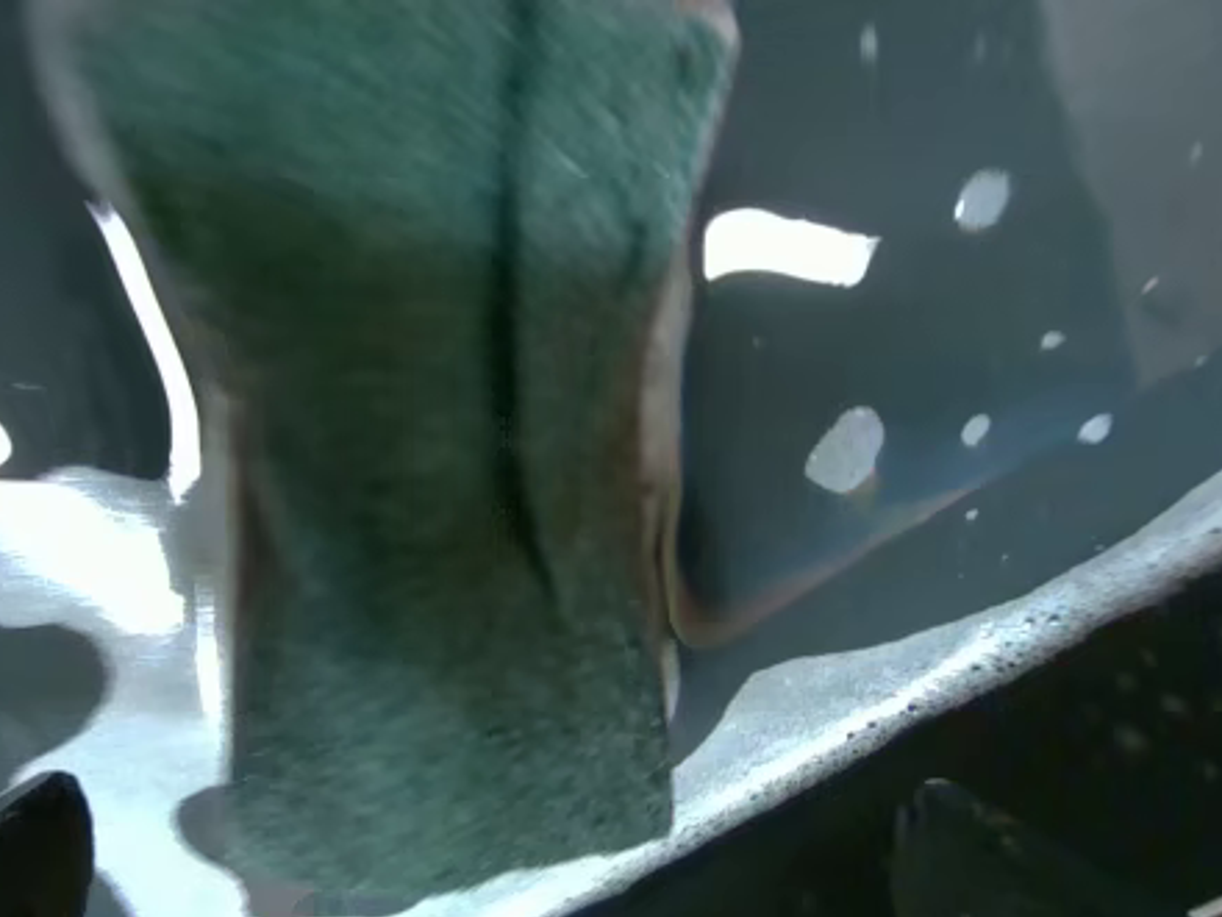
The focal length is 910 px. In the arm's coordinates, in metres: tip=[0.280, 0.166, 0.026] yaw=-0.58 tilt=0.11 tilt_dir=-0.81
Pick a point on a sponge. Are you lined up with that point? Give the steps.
Sponge: at (409, 165)
Where the gripper would land: (466, 651)
Gap right in the picture ≈ -0.006 m
Gap up in the picture ≈ 0.063 m
Picture right, in the arm's axes = (cos(yaw), sin(yaw)) = (cos(-0.58), sin(-0.58)) = (0.836, -0.548)
Picture up, in the arm's axes = (-sin(yaw), cos(yaw)) = (0.548, 0.836)
Move = gap right × picture right + gap up × picture up = -0.006 × (0.836, -0.548) + 0.063 × (0.548, 0.836) = (0.030, 0.056) m
Target = tip + move = (0.280, 0.166) + (0.030, 0.056) = (0.310, 0.222) m
Length of the move = √(0.030² + 0.056²) = 0.064 m
Lined up (within 0.02 m)? 0.064 ≥ 0.02, so no
